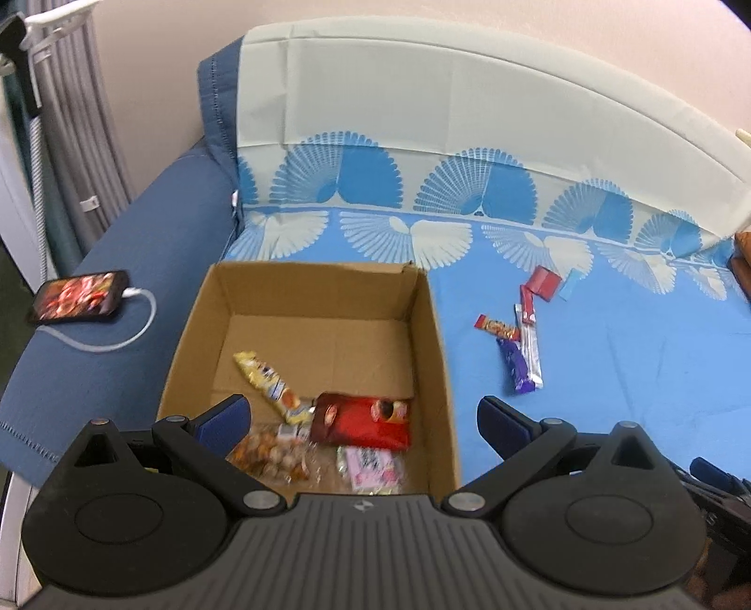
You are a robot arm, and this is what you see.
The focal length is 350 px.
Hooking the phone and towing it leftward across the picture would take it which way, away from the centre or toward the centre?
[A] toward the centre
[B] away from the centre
B
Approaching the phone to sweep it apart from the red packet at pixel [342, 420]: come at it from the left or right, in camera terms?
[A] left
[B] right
B
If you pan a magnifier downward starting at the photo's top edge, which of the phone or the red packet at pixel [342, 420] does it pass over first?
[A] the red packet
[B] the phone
B
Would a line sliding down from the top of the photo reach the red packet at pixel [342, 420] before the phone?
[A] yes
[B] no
B
